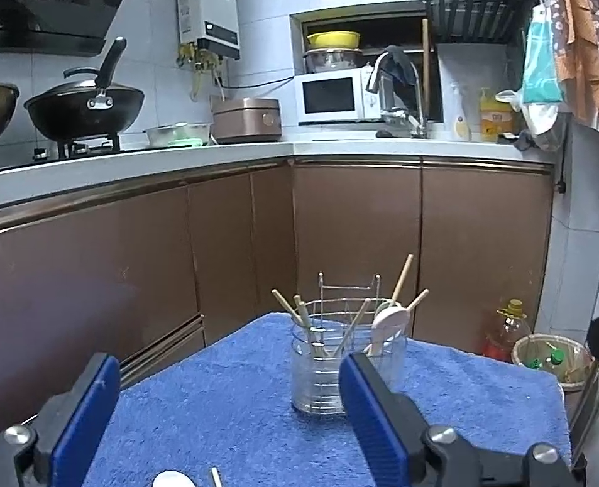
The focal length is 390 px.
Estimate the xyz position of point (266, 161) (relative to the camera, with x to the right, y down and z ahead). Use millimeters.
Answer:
(-97, -249, 1145)

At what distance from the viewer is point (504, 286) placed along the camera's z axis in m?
1.161

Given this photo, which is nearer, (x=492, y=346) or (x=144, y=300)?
(x=144, y=300)

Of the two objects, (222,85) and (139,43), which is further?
(222,85)

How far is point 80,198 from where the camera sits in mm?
536

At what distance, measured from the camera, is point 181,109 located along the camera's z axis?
5.237 feet

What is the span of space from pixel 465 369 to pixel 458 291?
0.730m

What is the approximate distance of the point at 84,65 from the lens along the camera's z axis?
106.9 centimetres

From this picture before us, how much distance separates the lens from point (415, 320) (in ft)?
4.302

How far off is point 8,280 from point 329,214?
3.470 feet

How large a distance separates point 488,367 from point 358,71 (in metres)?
1.462

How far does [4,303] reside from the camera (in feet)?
1.352

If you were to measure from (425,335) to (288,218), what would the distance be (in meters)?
0.645

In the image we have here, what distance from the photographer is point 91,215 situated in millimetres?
560

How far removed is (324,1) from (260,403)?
1.837 meters

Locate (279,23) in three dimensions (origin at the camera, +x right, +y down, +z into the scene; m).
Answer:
(-0.060, -1.123, 1.744)

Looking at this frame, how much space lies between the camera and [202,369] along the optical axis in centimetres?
57.4

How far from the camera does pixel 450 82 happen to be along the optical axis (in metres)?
1.532

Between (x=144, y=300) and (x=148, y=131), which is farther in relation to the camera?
(x=148, y=131)

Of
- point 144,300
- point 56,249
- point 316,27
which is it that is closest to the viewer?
point 56,249

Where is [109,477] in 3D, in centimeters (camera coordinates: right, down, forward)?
(-20.1, 26.4, 33.4)

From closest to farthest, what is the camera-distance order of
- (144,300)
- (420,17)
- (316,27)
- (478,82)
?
(144,300)
(478,82)
(420,17)
(316,27)

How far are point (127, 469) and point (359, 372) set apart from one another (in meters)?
0.390
